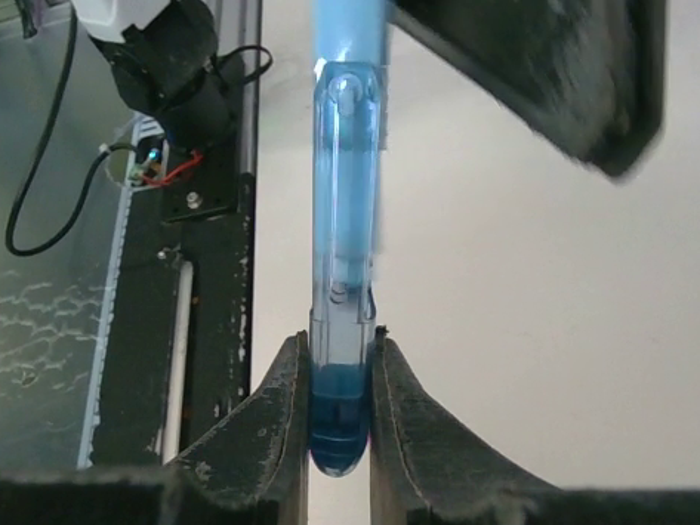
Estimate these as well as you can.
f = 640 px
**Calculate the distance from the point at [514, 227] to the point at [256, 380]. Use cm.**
Straight line: 22.1 centimeters.

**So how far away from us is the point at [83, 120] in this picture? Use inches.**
I'd estimate 26.4 inches.

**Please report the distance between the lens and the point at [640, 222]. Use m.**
Close to 0.451 meters.

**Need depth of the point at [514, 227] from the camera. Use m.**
About 0.476 meters from the camera.

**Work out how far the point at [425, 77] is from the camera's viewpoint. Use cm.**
Looks like 58.0 centimeters.

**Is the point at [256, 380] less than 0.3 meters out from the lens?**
Nope.

